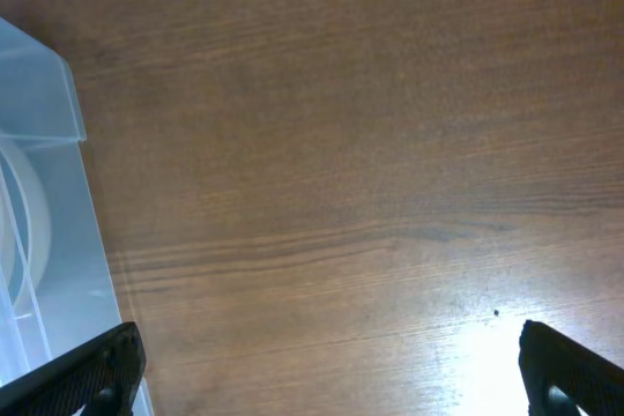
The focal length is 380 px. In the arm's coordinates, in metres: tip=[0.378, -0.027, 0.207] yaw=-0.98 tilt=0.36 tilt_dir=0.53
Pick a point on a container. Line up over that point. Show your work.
Container: at (9, 116)
Spot straight below the gripper: (318, 231)
Offset right in the image ~ -0.243 m
Offset up in the image ~ 0.092 m
Image right, in the arm's axes = (cos(yaw), sin(yaw)) = (cos(-0.98), sin(-0.98)) = (0.557, -0.830)
Image up, in the arm's axes = (-sin(yaw), cos(yaw)) = (0.830, 0.557)
Move = offset right * image right + offset up * image up = -0.243 * (0.557, -0.830) + 0.092 * (0.830, 0.557) = (-0.059, 0.253) m
Target = tip + move = (0.378, -0.027) + (-0.059, 0.253) = (0.319, 0.226) m
Length of the move = sqrt((-0.059)**2 + 0.253**2) = 0.260 m
Lined up to begin with (within 0.02 m)? 0.260 >= 0.02, so no
